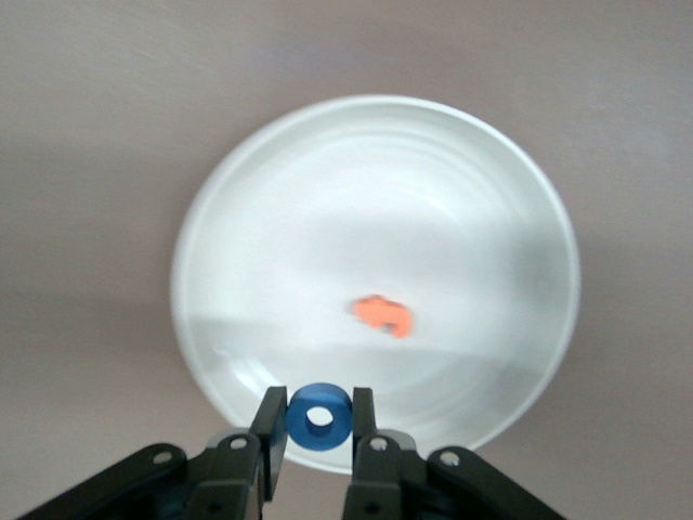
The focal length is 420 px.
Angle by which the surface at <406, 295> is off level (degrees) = 1
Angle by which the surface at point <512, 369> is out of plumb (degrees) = 59
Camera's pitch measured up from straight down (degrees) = 15
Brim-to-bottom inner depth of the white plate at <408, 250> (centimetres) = 1.9
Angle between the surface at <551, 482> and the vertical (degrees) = 90
